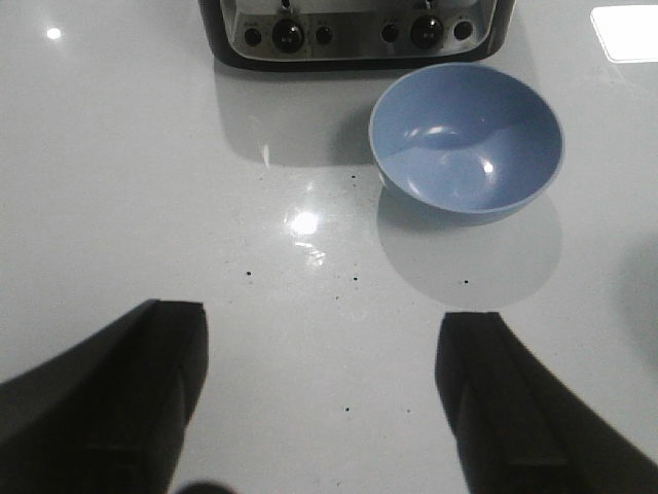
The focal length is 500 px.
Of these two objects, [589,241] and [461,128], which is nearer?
[589,241]

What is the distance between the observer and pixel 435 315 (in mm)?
348

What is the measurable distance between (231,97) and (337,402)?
0.28 m

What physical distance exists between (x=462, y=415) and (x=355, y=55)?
0.38 m

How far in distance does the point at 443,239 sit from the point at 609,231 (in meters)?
0.12

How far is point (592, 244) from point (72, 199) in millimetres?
402

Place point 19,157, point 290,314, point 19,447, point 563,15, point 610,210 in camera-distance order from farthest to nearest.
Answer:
point 563,15 > point 19,157 > point 610,210 > point 290,314 > point 19,447

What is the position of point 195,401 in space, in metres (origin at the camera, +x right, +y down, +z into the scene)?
(-0.028, 0.038, 0.107)

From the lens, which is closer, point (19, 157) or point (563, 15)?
point (19, 157)

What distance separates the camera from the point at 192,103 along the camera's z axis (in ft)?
1.50

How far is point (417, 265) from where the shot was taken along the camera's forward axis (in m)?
0.37

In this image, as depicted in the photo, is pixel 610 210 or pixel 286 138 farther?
pixel 286 138

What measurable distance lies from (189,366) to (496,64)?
0.45 meters

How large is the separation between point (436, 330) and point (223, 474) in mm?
161

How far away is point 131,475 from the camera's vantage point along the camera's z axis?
7.3 cm

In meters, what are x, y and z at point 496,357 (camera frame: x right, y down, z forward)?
(0.030, 0.024, 0.093)

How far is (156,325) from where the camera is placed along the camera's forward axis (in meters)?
0.10

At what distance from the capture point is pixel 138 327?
3.85 inches

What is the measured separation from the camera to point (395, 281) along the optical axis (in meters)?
0.36

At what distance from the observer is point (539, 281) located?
35.9 centimetres

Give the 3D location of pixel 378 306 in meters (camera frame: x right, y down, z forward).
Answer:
(0.034, 0.058, 0.353)

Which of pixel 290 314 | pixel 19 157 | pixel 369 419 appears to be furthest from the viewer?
pixel 19 157

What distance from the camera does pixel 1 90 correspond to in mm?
474
